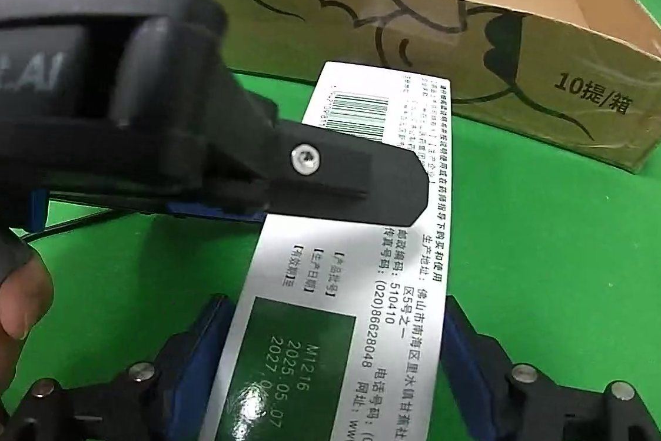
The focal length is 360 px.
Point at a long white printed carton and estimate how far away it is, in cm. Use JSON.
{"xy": [329, 326], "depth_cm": 9.6}
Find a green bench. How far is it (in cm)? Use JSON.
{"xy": [594, 297], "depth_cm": 12.7}
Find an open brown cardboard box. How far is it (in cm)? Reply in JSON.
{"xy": [535, 79], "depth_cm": 15.0}
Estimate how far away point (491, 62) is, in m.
0.15
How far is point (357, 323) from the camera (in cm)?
9.6
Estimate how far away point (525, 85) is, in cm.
15.6
